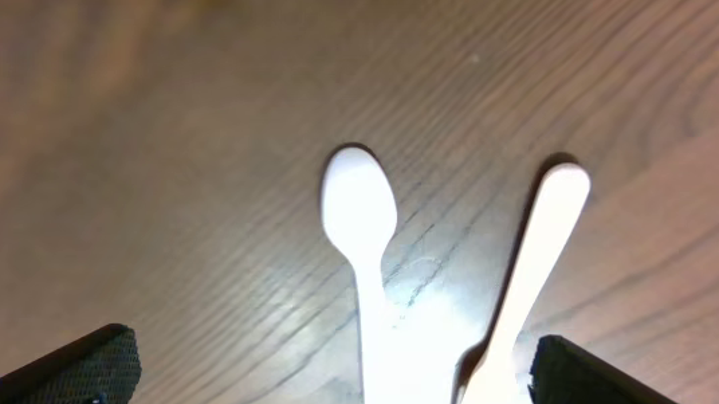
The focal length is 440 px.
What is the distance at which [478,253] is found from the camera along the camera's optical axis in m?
0.221

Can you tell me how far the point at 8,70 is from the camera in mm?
179

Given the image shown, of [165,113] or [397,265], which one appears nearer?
[165,113]

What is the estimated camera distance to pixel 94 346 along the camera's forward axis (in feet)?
0.270

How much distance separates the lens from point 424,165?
0.676 ft

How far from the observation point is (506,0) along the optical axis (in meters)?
0.187

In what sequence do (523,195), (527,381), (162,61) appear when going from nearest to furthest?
(162,61) → (523,195) → (527,381)

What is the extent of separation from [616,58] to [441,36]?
7.8 centimetres

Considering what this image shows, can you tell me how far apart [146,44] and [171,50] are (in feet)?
0.034

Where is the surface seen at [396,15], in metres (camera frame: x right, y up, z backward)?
(0.015, 0.079, -0.186)

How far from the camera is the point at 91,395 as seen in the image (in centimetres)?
7.8

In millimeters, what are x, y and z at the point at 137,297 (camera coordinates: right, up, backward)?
(-114, -49, -216)

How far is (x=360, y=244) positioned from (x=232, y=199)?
0.212 feet

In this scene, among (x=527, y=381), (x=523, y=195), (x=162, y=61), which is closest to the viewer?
(x=162, y=61)

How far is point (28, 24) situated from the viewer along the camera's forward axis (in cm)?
17.5

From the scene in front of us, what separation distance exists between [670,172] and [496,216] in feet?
0.275

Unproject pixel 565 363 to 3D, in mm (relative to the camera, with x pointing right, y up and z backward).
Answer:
(39, -31, -85)

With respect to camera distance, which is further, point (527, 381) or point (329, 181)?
point (527, 381)

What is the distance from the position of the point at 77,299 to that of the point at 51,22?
0.134m

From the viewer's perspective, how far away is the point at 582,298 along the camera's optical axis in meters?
0.233

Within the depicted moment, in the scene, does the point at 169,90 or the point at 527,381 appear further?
the point at 527,381

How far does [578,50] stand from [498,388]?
6.91 inches

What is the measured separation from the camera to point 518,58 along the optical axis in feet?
0.639
